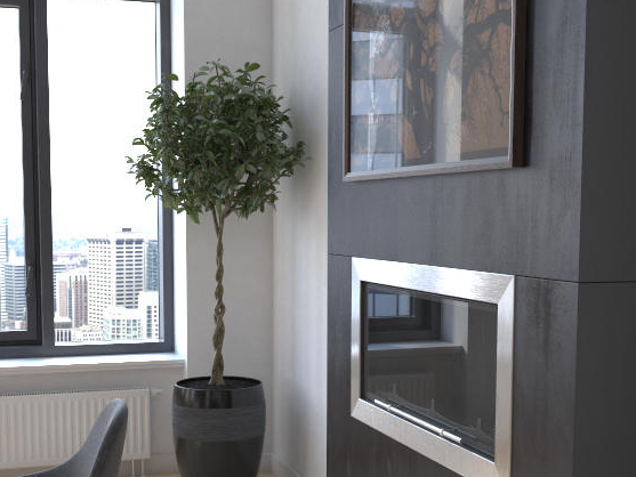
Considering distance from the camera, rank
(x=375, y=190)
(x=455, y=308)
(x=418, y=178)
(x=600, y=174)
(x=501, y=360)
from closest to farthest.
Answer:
(x=600, y=174) → (x=501, y=360) → (x=455, y=308) → (x=418, y=178) → (x=375, y=190)

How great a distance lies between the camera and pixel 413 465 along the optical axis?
275 centimetres

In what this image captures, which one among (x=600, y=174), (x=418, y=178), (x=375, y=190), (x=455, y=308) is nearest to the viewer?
(x=600, y=174)

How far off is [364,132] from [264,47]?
2228 millimetres

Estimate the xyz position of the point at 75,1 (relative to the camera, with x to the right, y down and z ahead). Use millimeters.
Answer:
(-1245, -1213, 5300)

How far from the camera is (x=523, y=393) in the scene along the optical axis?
2.20m

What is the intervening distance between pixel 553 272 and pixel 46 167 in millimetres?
3600

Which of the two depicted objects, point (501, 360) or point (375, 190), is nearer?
point (501, 360)

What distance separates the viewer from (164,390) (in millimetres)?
5174

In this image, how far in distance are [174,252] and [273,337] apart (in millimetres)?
700

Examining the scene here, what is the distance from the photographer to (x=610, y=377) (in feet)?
6.69

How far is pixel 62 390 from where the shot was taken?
196 inches

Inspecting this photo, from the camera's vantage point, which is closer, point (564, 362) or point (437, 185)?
point (564, 362)

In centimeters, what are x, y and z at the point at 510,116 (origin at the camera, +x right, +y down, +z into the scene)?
(42, -26, 221)

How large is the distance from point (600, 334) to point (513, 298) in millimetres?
259

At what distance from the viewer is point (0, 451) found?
4.81 metres

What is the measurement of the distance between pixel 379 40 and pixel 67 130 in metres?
2.78

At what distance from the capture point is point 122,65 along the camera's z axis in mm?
5385

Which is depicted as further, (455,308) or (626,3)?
(455,308)

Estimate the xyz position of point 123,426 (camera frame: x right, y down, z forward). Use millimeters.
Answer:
(-441, 426, 2269)

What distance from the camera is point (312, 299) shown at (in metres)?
4.59

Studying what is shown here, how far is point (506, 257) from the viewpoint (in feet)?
7.48

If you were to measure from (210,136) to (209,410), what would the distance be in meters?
1.21
